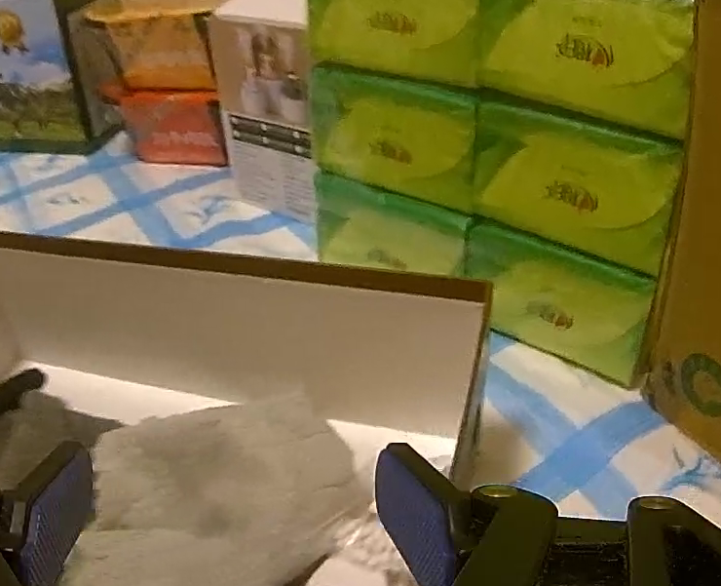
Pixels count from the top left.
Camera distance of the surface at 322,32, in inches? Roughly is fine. 19in
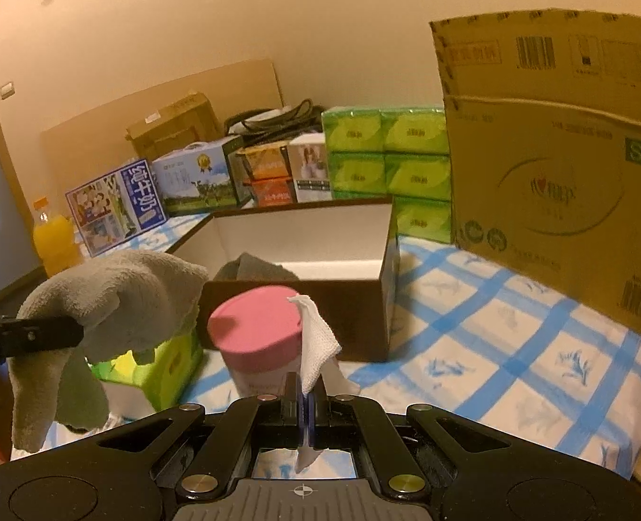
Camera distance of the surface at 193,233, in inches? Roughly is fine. 23in
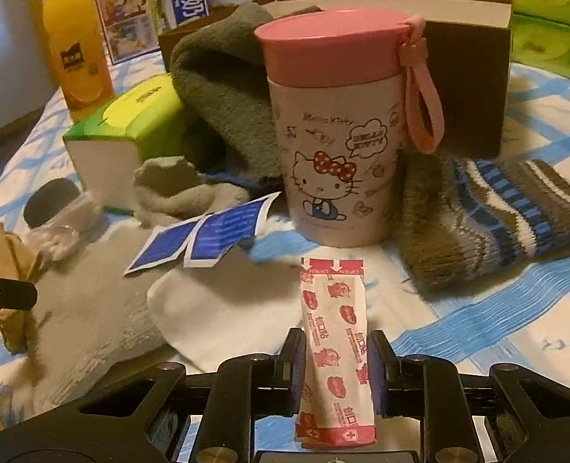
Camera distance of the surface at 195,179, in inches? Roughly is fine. 12in
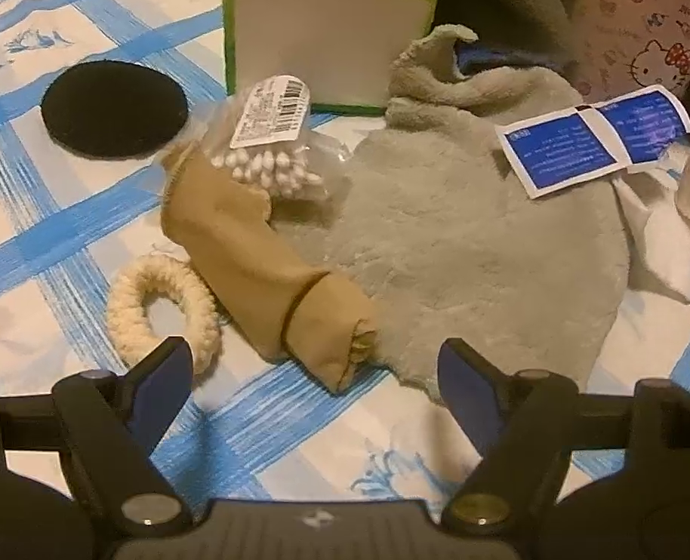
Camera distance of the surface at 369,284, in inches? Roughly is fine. 9in
